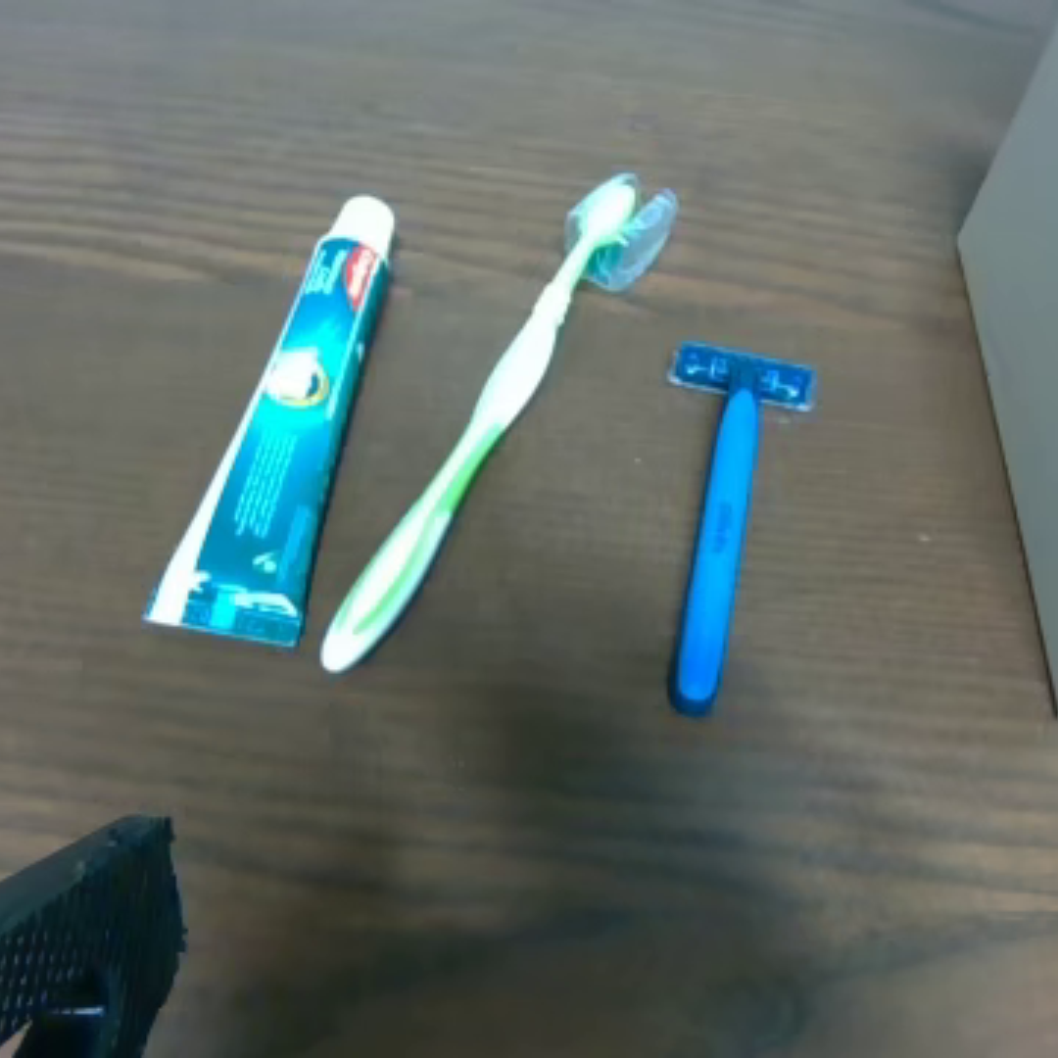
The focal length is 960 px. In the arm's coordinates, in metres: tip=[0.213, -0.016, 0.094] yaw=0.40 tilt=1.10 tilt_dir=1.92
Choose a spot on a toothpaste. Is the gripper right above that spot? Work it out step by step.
Toothpaste: pixel (236, 583)
Where the gripper would land: (543, 1044)
Gap right in the picture ≈ -0.077 m
Gap up in the picture ≈ 0.091 m
Picture right, in the arm's axes = (cos(yaw), sin(yaw)) = (cos(0.40), sin(0.40)) = (0.921, 0.389)
Picture up, in the arm's axes = (-sin(yaw), cos(yaw)) = (-0.389, 0.921)
Move = gap right × picture right + gap up × picture up = -0.077 × (0.921, 0.389) + 0.091 × (-0.389, 0.921) = (-0.106, 0.054) m
Goal = tip + move = (0.213, -0.016) + (-0.106, 0.054) = (0.107, 0.038) m
Length of the move = √((-0.106)² + 0.054²) = 0.119 m
Lined up (within 0.02 m)? 0.119 ≥ 0.02, so no
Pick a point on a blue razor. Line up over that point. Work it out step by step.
Blue razor: pixel (759, 380)
Where the gripper would land: (543, 1044)
Gap right in the picture ≈ 0.053 m
Gap up in the picture ≈ 0.174 m
Picture right, in the arm's axes = (cos(yaw), sin(yaw)) = (cos(0.40), sin(0.40)) = (0.921, 0.389)
Picture up, in the arm's axes = (-sin(yaw), cos(yaw)) = (-0.389, 0.921)
Move = gap right × picture right + gap up × picture up = 0.053 × (0.921, 0.389) + 0.174 × (-0.389, 0.921) = (-0.019, 0.181) m
Goal = tip + move = (0.213, -0.016) + (-0.019, 0.181) = (0.194, 0.165) m
Length of the move = √((-0.019)² + 0.181²) = 0.182 m
Already lined up (within 0.02 m)? 0.182 ≥ 0.02, so no
